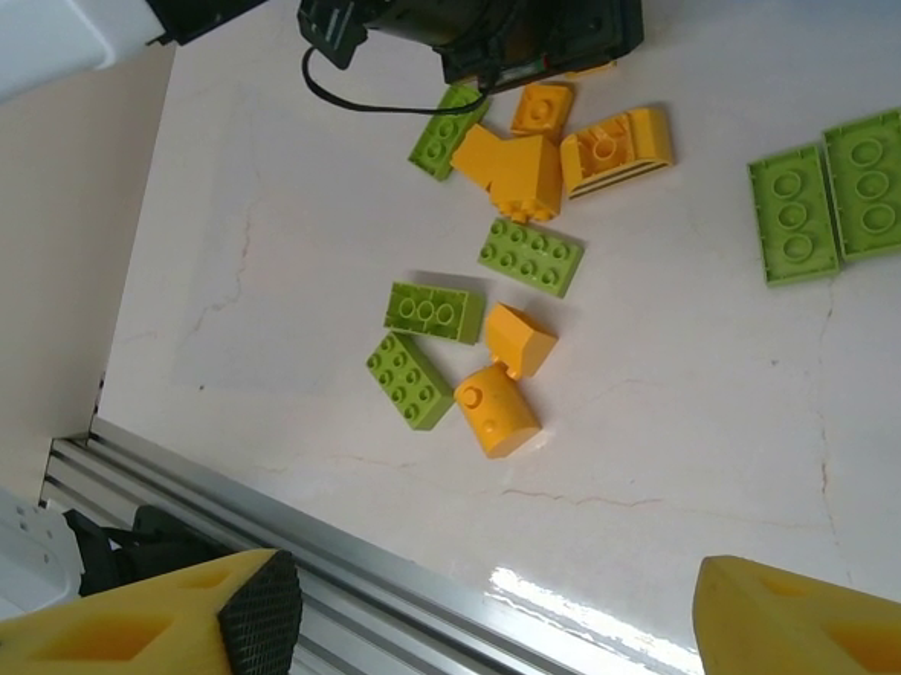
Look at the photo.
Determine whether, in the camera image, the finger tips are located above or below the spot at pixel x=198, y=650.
Above.
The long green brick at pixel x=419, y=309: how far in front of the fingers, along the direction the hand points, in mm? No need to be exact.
294
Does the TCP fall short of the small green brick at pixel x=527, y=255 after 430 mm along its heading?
No.
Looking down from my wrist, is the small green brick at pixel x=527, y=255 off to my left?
No.
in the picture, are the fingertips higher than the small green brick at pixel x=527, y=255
No.
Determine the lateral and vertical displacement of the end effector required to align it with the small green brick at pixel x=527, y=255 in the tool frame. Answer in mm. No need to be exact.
21 right; 31 down
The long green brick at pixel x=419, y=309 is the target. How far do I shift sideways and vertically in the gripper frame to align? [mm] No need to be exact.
47 left; 69 down
